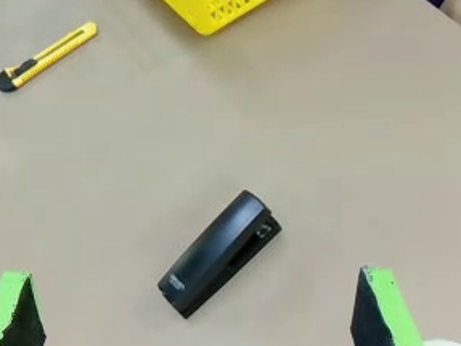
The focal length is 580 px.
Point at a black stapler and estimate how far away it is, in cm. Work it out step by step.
Pixel: (240, 232)
Edges: (170, 302), (266, 206)
Size in the image = sqrt((266 - 170)^2 + (302 - 206)^2) = 136 px
Real size ≈ 11.3 cm
Depth = focal length * real size / size in the image = 580 * 11.3 / 136 = 48.2 cm
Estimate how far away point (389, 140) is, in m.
0.545
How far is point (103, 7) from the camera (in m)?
0.758
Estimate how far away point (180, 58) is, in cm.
67.2
